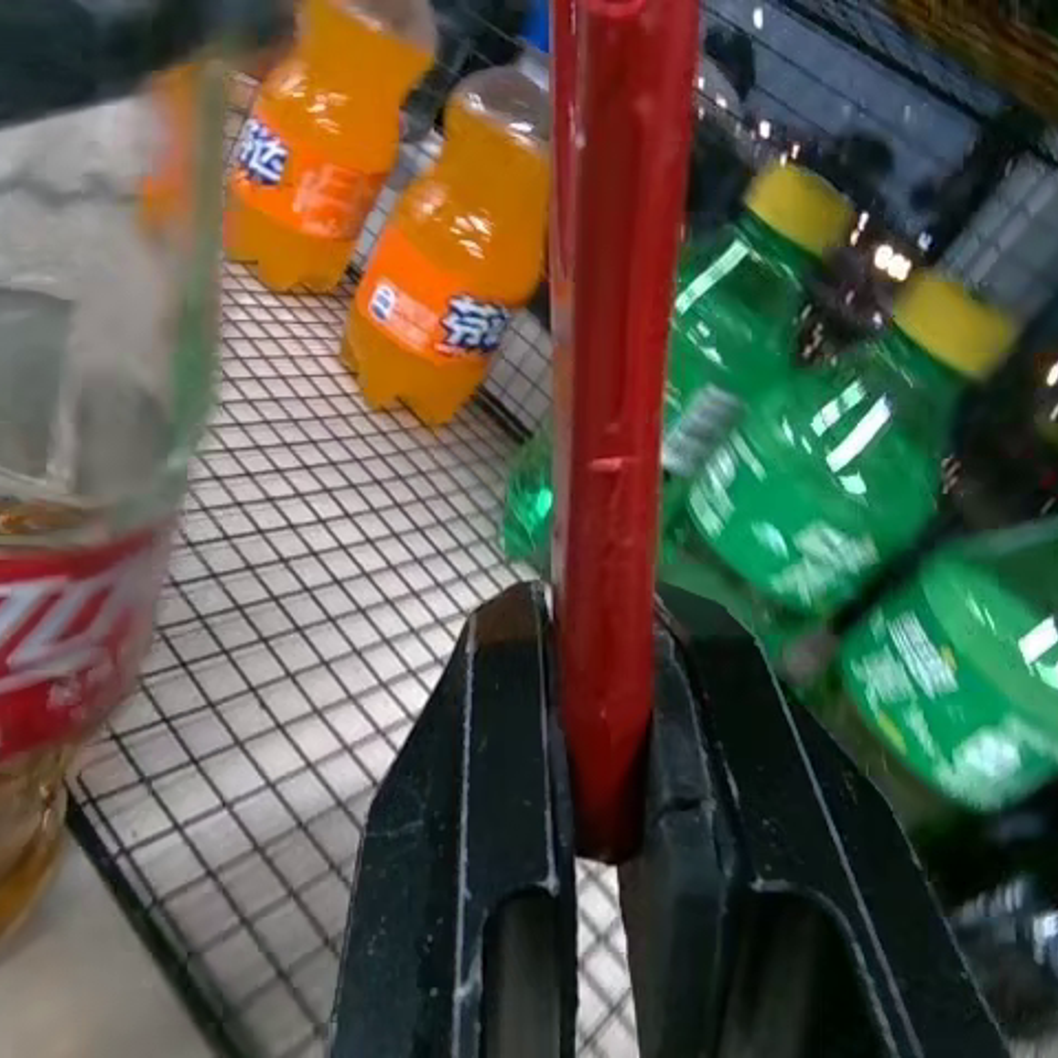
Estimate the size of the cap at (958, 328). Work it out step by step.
Actual size ≈ 3.0 cm
Edge pixels: (903, 294), (1004, 357)
Apparent size = sqrt((1004 - 903)^2 + (357 - 294)^2) = 119 px
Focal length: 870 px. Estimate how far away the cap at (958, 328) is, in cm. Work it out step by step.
Depth = focal length * actual size / apparent size = 870 * 3.0 / 119 = 21.9 cm
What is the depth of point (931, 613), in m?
0.22
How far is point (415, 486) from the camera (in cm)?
32.9
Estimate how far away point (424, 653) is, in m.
0.26
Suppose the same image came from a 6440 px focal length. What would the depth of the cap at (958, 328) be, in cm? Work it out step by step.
Depth = focal length * actual size / apparent size = 6440 * 3.0 / 119 = 162.4 cm
